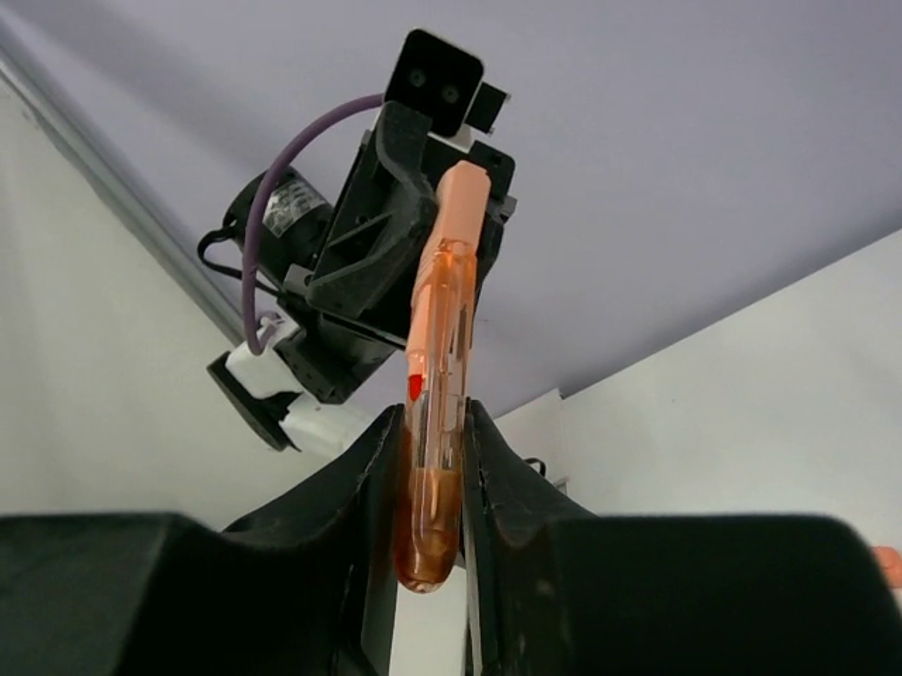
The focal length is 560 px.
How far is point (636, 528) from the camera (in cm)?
3.3
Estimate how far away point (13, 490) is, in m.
1.03
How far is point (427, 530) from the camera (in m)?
0.11
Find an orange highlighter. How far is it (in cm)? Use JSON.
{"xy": [427, 517], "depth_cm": 11.1}
